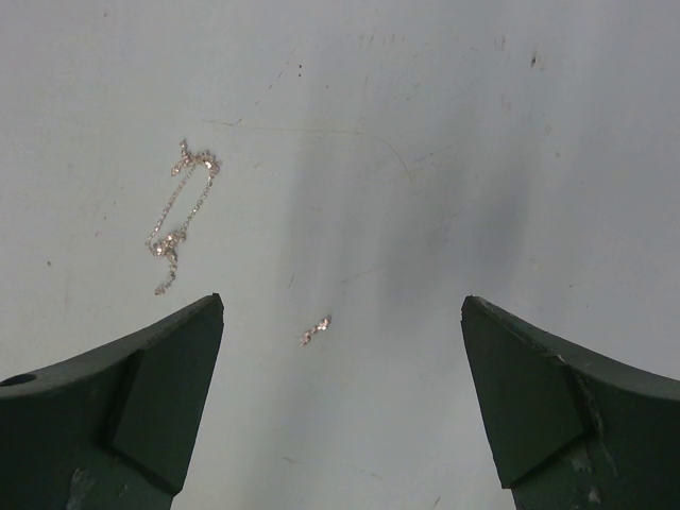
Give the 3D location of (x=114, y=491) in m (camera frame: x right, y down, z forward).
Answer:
(-0.046, 0.046, 0.081)

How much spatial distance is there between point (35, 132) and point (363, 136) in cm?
30.2

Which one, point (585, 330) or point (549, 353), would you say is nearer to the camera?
point (549, 353)

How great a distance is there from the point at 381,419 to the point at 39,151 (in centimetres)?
37.0

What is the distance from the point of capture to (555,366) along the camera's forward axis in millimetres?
84

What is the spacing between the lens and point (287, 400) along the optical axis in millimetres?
297

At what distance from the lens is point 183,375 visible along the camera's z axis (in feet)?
0.37

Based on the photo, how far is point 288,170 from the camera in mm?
299

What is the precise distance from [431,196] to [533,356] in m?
0.19

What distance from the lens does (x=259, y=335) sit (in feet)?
1.00

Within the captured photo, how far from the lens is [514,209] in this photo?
25.9 cm

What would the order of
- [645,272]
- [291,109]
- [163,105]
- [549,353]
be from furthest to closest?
1. [163,105]
2. [291,109]
3. [645,272]
4. [549,353]

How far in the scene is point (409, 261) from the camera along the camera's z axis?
275mm

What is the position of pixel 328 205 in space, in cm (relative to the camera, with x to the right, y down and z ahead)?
(-1.1, -3.6, 29.1)

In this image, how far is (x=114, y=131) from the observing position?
1.124ft

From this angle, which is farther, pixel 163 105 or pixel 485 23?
pixel 163 105

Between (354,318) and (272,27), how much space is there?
22.1 centimetres
